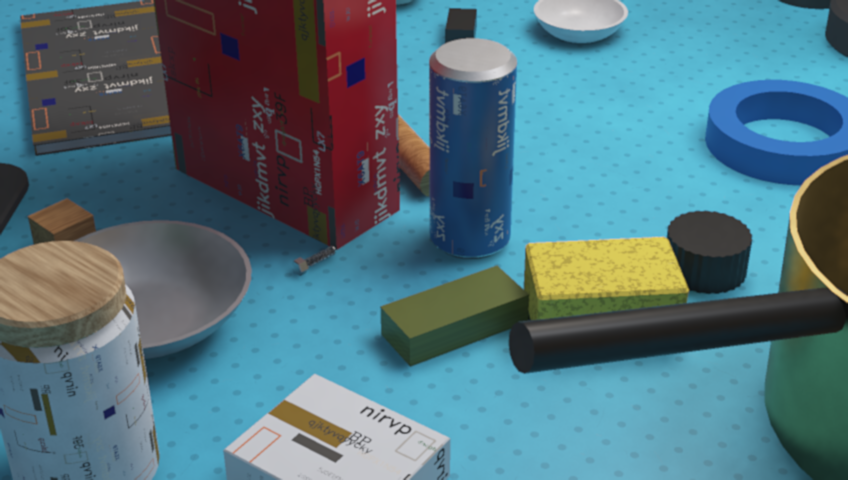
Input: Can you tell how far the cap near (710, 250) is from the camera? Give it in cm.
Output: approx. 79.2cm
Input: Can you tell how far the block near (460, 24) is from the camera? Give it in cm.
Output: approx. 109.0cm
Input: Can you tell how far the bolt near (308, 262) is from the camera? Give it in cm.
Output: approx. 82.3cm
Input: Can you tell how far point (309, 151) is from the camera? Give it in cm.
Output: approx. 81.6cm
